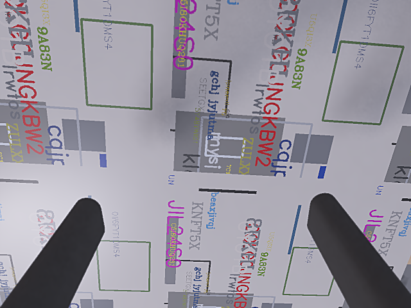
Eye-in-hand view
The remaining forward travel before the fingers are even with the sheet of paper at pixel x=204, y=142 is 0.043 metres.
